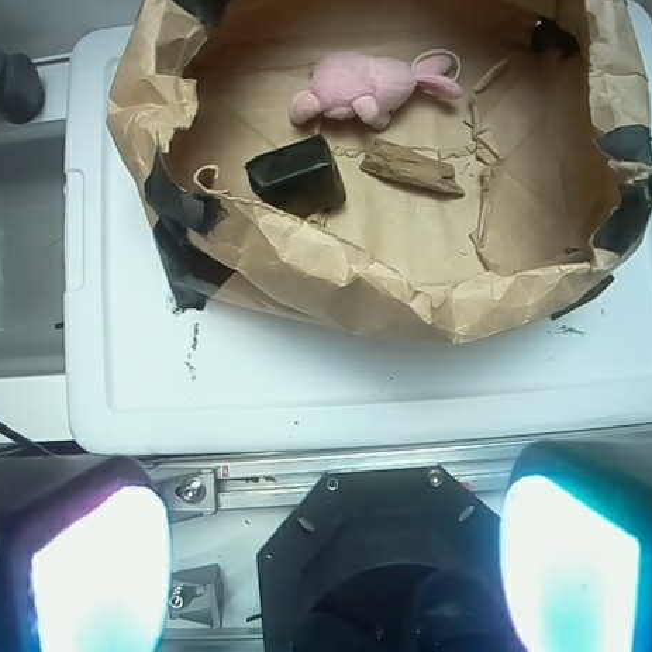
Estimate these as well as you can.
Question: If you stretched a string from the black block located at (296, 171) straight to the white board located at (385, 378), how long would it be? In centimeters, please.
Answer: 13.5

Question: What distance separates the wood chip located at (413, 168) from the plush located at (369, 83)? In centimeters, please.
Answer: 5.9

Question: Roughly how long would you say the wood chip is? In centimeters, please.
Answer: 6.3

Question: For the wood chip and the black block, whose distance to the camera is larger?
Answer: wood chip

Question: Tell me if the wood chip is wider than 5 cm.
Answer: No.

